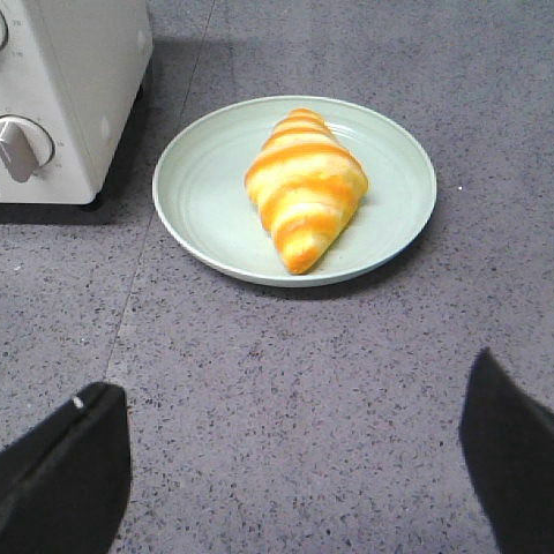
Input: How far the fingers are from the bread seen at x=305, y=184? (Unit: centimetres) A rough figure will do. Say it as you would aloud.
Output: Twenty-six centimetres
